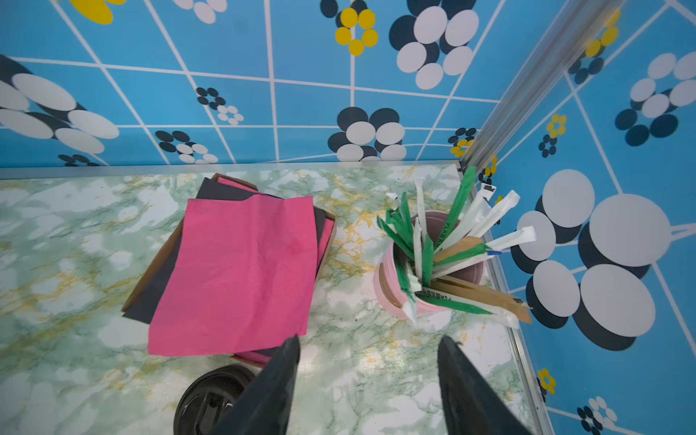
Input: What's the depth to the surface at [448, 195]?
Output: 48.4 centimeters
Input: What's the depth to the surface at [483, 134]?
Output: 47.3 centimeters
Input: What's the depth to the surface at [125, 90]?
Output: 34.0 centimeters
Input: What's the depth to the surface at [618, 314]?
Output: 29.0 centimeters
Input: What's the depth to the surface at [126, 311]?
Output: 29.3 centimeters
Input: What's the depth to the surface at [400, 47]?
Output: 32.8 centimeters
